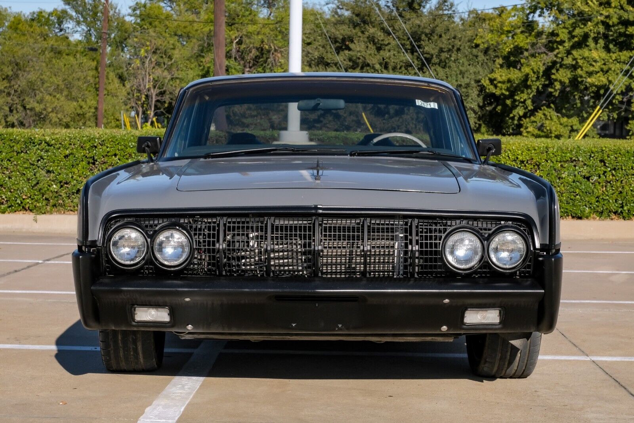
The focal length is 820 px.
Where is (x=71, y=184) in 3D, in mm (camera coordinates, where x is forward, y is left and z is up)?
(14898, 4443, 483)

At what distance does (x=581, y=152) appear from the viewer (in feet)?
48.3

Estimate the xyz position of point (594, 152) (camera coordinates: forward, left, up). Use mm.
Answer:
(14727, -4964, 1058)

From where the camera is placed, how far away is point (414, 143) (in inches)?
202

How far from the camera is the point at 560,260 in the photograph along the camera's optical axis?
12.4 ft

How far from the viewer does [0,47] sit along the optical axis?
46.7 metres

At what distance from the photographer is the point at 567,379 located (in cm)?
484

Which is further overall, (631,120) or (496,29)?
(496,29)

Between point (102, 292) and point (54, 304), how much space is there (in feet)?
12.2

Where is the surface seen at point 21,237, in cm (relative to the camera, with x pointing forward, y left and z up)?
(1353, 485, -43)

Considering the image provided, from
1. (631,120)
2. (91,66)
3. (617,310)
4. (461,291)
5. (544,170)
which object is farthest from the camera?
(91,66)

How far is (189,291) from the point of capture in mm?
3662

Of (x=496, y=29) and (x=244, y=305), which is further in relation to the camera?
(x=496, y=29)

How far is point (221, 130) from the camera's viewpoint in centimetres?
517

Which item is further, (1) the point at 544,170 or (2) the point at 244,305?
(1) the point at 544,170

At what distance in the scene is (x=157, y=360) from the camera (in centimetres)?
466

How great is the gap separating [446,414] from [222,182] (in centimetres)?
158

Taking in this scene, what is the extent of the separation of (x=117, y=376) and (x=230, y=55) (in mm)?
50078

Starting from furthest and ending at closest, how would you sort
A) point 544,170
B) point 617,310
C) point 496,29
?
point 496,29
point 544,170
point 617,310

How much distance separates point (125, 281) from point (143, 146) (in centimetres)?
157

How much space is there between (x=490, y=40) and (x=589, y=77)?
7.96m

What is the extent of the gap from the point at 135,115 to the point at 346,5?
15.1 metres

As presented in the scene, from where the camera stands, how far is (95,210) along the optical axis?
3854 millimetres
